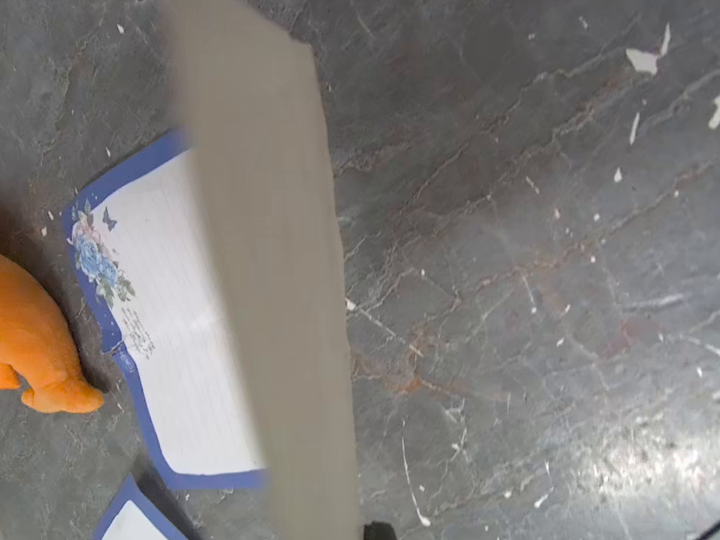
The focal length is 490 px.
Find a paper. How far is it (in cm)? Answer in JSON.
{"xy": [135, 226], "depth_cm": 24.9}
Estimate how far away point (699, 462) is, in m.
0.152
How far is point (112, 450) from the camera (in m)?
0.319
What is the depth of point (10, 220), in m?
0.313
